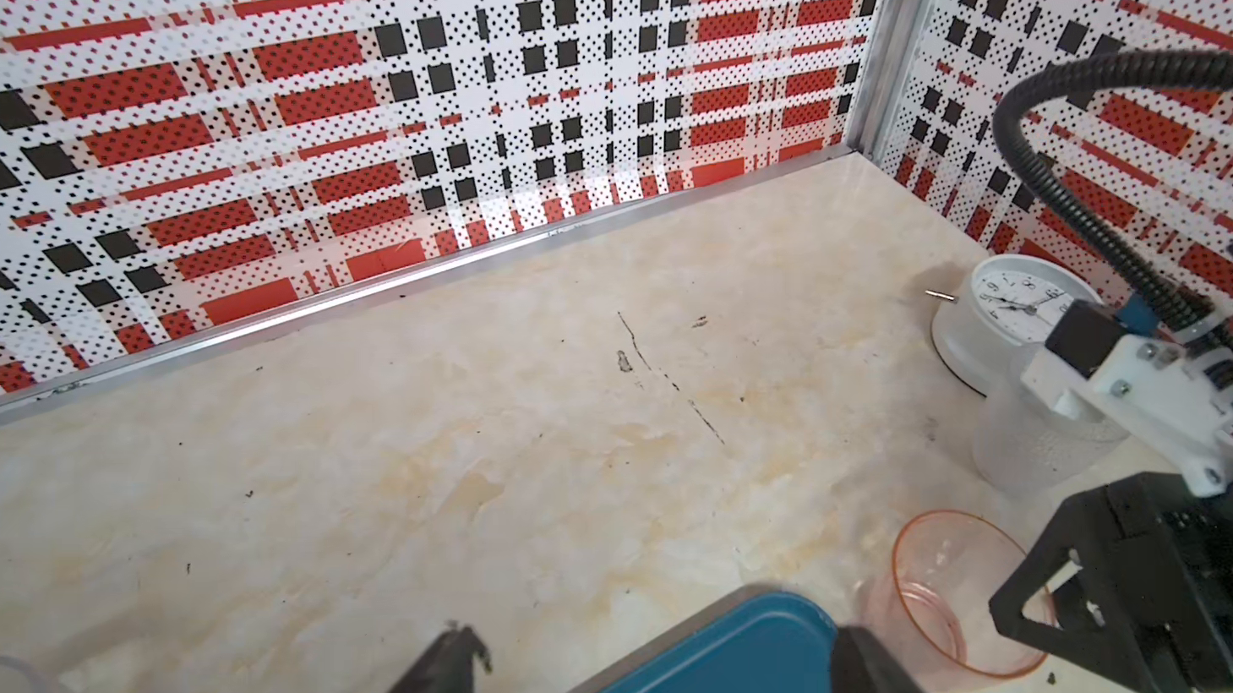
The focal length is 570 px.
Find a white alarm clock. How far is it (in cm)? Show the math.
Position in the image: (1016, 294)
Opposite edges: (944, 361), (1059, 266)
Span in pixels = √((1059 − 944)² + (361 − 266)²) = 149 px
Actual span ≈ 12.2 cm
Distance from the camera = focal length × actual span / span in pixels = 570 × 12.2 / 149 = 46.7 cm
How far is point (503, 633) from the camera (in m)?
0.323
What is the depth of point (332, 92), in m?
0.430
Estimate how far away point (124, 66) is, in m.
0.361
